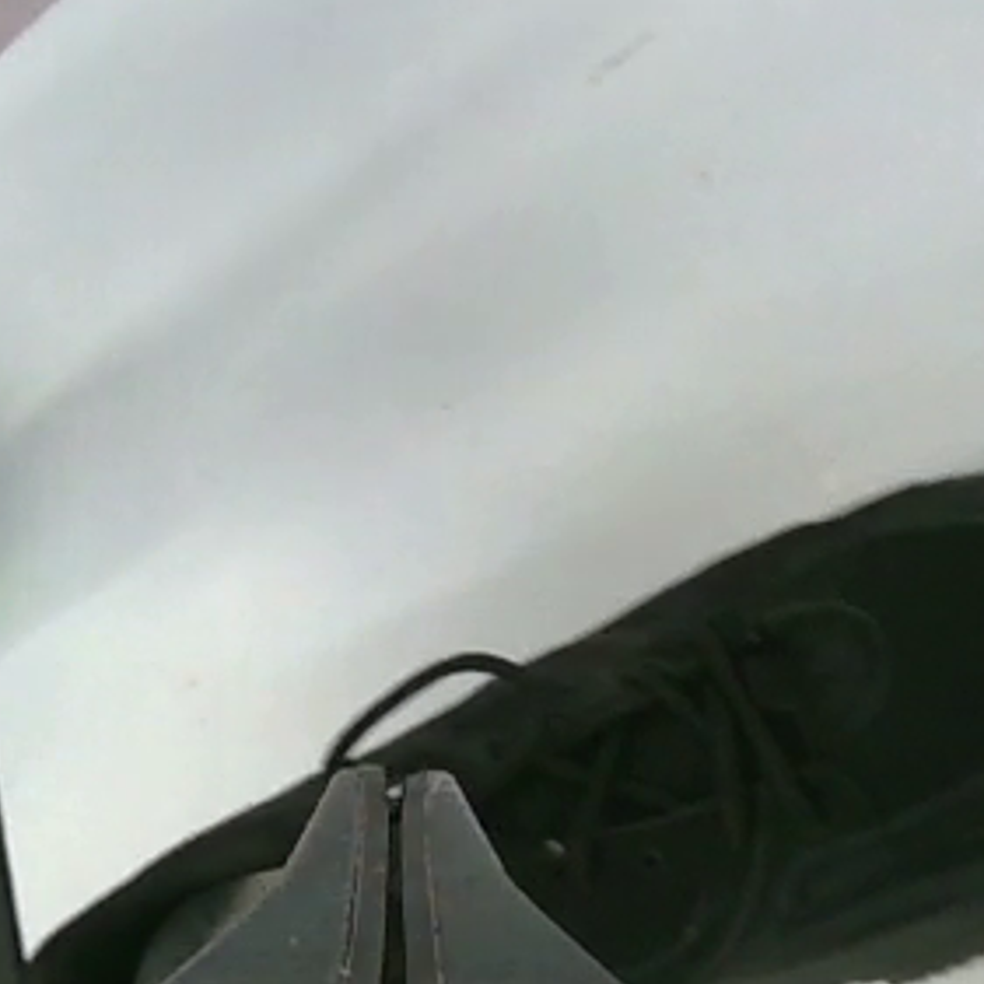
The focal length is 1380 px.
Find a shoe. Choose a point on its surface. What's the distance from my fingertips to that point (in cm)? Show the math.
Where the fingertips would meet: pixel (396, 798), depth ~ 14.9 cm
Shoe: pixel (838, 765), depth ~ 26.1 cm
Ahead = object depth - fingertip depth = 26.1 - 14.9 = 11.2 cm
Right of the fingertips ~ 8.3 cm
Down from the fingertips ~ 0.6 cm
Straight-line distance = sqrt(ahead**2 + right**2 + down**2) = sqrt(11.2**2 + 8.3**2 + 0.6**2) = 14.0 cm
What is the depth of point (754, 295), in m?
0.382
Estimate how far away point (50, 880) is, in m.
0.475
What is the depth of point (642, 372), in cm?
39.5
